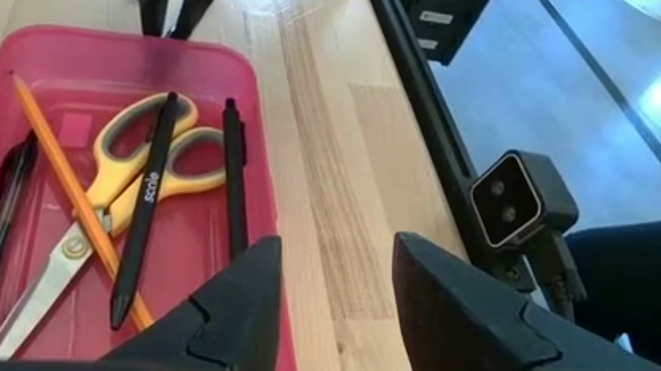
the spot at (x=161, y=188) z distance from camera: 10.1in
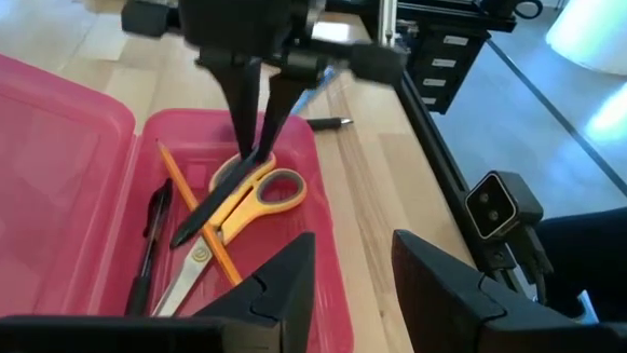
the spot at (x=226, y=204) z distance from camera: 10.5in
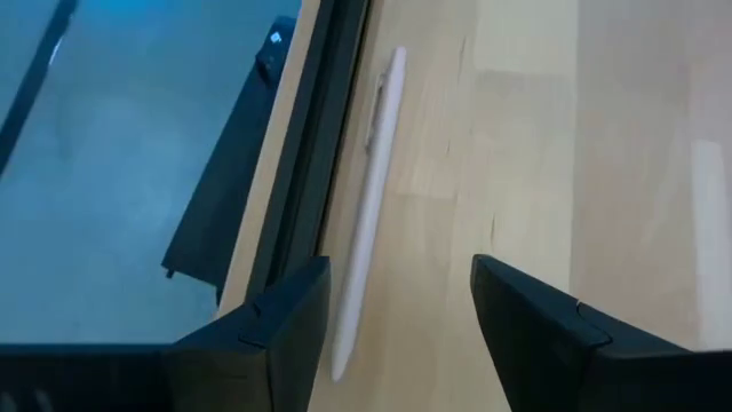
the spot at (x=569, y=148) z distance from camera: 6.3in
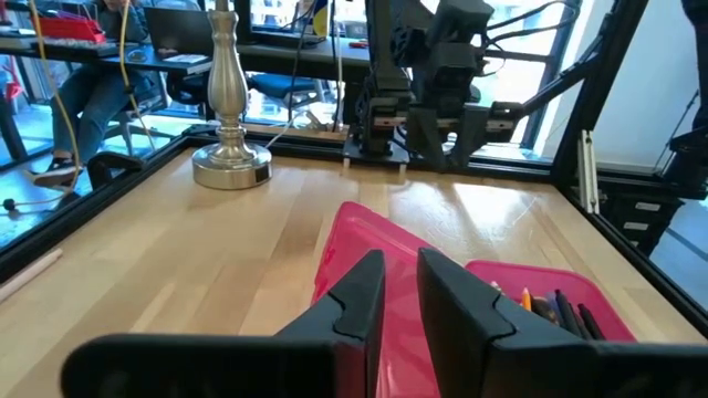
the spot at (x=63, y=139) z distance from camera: 88.3in
